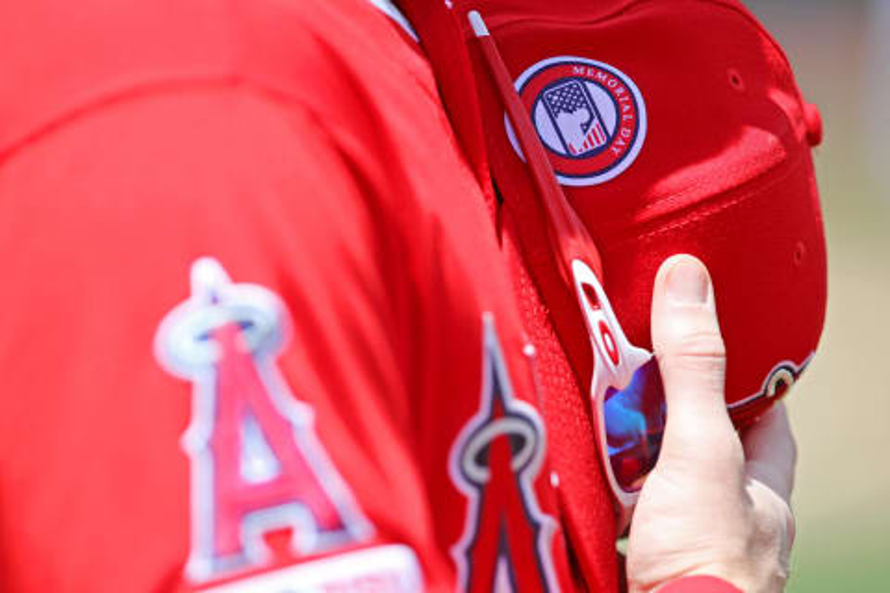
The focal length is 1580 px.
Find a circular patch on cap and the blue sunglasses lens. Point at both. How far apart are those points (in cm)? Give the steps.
Circular patch on cap: pixel (583, 117), depth: about 49.1 cm
Blue sunglasses lens: pixel (635, 425), depth: about 50.0 cm
Gap in the image plane: about 9.8 cm
Depth gap = 50.0 - 49.1 = 0.9 cm
Total distance = sqrt(gap in the image plane^2 + depth gap^2) = sqrt(9.8^2 + 0.9^2) = 9.8 cm
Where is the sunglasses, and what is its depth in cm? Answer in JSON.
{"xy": [607, 338], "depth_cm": 47.4}
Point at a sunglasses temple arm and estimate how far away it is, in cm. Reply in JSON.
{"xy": [540, 165], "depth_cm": 47.4}
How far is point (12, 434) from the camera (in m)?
0.36
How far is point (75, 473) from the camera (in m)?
0.36
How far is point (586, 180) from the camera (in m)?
0.49
